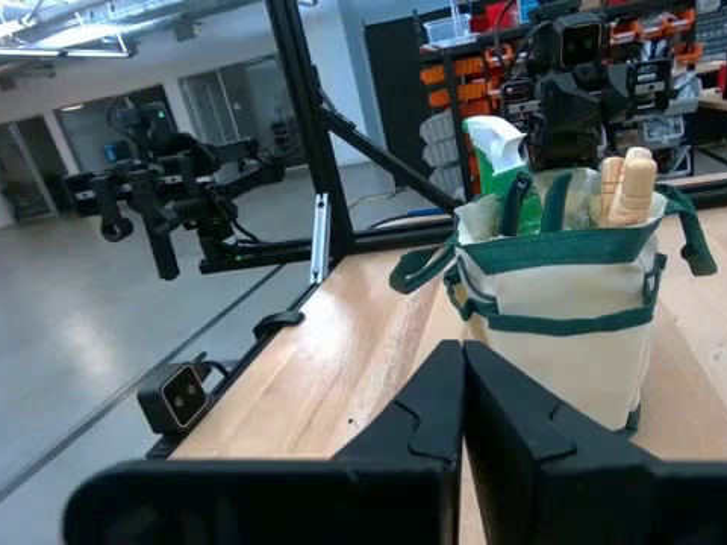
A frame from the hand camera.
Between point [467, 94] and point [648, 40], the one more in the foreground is point [648, 40].
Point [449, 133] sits 2.71 m from the camera.
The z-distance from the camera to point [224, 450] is 0.40 m.
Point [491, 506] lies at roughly 0.08 m from the camera.
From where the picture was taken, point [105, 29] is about 5.02 m away.
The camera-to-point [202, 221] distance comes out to 0.88 m.
